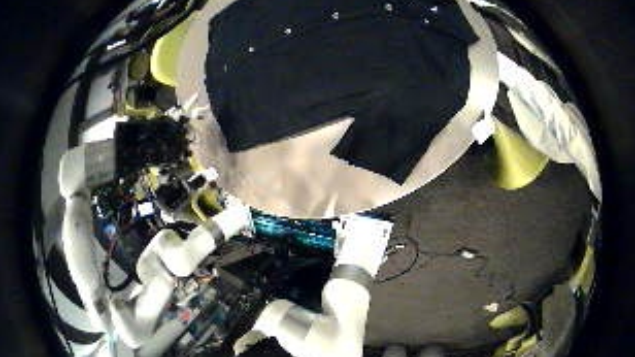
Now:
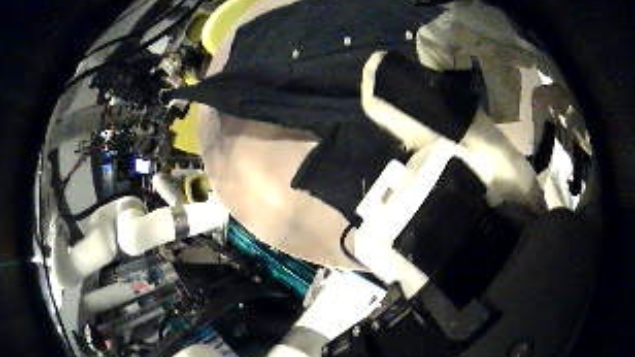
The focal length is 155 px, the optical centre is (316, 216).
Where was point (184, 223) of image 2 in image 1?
[219, 231]
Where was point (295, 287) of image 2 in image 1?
[324, 245]
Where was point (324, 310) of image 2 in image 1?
[354, 250]
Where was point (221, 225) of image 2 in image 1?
[247, 223]
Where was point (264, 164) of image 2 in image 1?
[270, 159]
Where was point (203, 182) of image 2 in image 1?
[207, 199]
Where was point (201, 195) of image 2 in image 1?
[211, 209]
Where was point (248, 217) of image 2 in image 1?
[271, 204]
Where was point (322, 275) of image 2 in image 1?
[341, 228]
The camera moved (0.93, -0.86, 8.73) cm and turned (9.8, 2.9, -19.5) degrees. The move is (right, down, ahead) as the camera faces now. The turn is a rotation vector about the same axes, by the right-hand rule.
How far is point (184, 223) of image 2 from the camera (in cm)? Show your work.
In image 1: (219, 231)
Lens distortion: too large to triangulate
Depth by eye ≈ 34.1 cm
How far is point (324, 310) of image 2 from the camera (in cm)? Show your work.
In image 1: (354, 250)
Lens distortion: too large to triangulate
Depth by eye ≈ 24.2 cm
